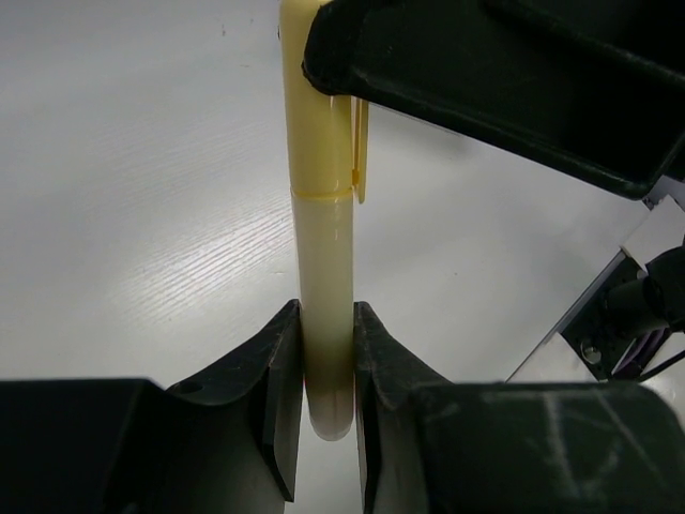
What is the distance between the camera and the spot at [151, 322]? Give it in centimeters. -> 33.7 centimeters.
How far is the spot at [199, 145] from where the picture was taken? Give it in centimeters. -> 41.4 centimeters.
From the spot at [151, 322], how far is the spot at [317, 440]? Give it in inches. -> 10.7 inches.
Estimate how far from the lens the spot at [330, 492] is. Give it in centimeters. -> 33.5 centimeters.
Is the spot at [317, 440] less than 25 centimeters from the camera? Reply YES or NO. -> YES.
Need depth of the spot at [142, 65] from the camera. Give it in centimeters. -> 42.5 centimeters.
